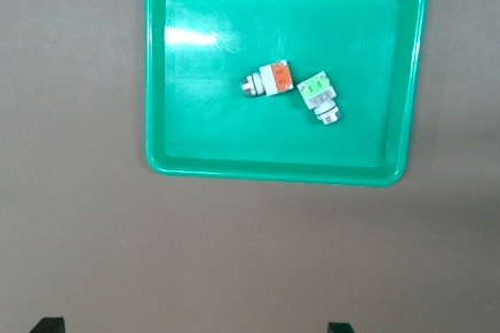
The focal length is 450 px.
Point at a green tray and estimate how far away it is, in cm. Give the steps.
Location: (216, 26)
Edges: (146, 77), (414, 81)
Span in the image = sqrt((414 - 146)^2 + (81 - 77)^2) = 268 px
Real span ≈ 33.5 cm
Distance = focal length * real span / span in the image = 450 * 33.5 / 268 = 56.2 cm
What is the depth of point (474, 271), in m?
0.615
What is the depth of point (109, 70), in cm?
59.2
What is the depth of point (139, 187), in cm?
62.7
